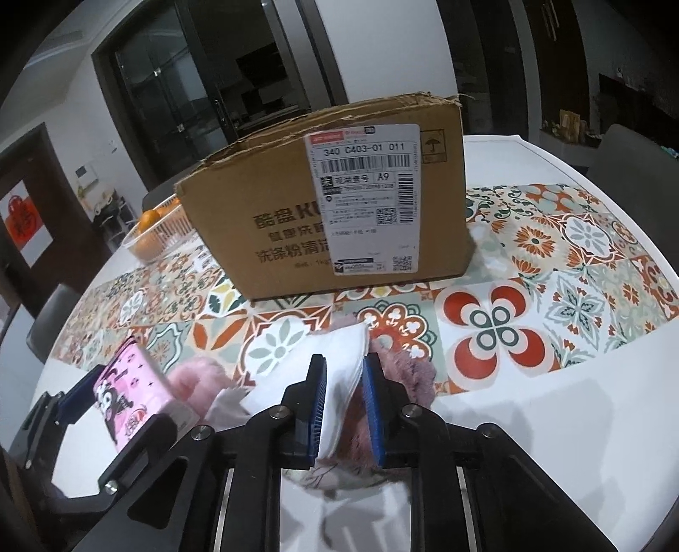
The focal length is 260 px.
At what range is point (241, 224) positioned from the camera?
0.648ft

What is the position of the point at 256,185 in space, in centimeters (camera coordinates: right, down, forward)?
(-6.3, -7.7, 17.1)

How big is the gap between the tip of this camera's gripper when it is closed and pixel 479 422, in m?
0.098

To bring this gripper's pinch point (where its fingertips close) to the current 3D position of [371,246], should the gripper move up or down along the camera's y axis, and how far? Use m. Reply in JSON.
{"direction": "up", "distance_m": 0.073}

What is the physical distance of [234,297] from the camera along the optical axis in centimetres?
29.1

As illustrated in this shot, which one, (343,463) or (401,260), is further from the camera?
(401,260)

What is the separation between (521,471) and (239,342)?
0.803 ft

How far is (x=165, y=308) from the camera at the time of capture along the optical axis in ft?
1.060

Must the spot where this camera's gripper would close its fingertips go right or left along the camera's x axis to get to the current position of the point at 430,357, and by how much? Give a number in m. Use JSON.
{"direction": "right", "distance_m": 0.062}

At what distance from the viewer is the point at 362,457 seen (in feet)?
0.378

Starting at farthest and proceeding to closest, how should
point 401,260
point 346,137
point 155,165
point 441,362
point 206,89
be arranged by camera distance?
1. point 155,165
2. point 206,89
3. point 401,260
4. point 441,362
5. point 346,137

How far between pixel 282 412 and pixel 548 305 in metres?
0.220

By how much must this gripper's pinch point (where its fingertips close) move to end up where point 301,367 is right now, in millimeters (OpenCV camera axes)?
(-25, 5, 11)

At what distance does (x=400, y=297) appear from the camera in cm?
22.5

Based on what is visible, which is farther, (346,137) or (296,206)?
(296,206)

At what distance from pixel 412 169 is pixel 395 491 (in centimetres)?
20.2

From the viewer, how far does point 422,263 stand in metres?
0.212

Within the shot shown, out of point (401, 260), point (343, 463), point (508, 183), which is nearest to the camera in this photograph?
point (343, 463)

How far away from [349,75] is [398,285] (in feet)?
4.234

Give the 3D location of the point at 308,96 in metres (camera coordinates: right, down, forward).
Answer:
(-0.205, -1.146, 1.208)

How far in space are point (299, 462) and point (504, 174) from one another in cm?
46.0

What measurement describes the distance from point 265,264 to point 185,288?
0.203 m

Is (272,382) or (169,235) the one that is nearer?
(272,382)

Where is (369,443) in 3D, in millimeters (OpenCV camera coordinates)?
(13, 76, 117)

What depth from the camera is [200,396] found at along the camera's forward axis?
0.135m

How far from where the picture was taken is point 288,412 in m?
0.075

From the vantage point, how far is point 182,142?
51.43 inches
